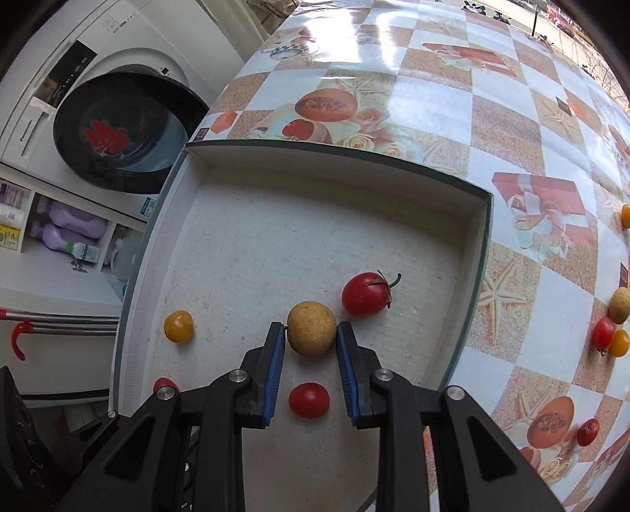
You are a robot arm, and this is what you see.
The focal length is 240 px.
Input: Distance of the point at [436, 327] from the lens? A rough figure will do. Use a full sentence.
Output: The estimated depth of the point at [436, 327] from the camera is 12 centimetres.
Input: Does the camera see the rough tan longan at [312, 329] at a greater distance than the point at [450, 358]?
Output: Yes
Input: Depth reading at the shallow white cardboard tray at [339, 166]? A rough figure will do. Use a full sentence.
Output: From where the picture was taken, the shallow white cardboard tray at [339, 166] is about 12 centimetres away.
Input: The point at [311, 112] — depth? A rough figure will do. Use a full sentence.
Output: The estimated depth of the point at [311, 112] from the camera is 17 centimetres.
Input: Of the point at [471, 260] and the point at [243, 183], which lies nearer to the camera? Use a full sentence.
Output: When the point at [471, 260] and the point at [243, 183] are compared by distance to the camera, the closer is the point at [471, 260].
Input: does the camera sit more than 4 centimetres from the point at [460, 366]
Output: Yes
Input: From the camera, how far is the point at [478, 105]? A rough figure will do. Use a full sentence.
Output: The point at [478, 105] is at a depth of 12 centimetres.
